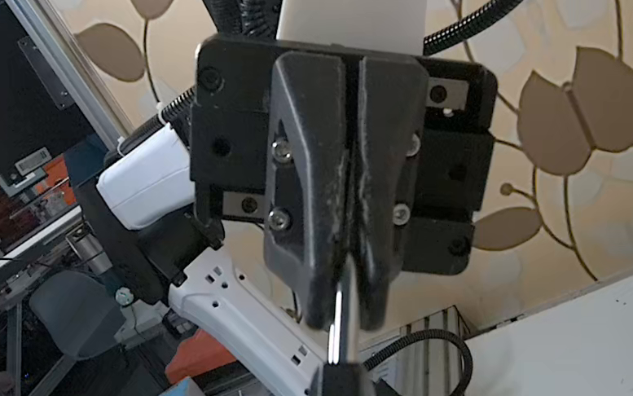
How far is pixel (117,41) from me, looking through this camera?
29.8 in

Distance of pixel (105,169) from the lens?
18.1 in

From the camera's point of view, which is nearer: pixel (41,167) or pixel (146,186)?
Pixel (146,186)

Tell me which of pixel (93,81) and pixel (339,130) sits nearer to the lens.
Pixel (339,130)

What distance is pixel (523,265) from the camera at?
30.1 in

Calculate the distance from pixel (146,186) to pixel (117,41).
16.4 in

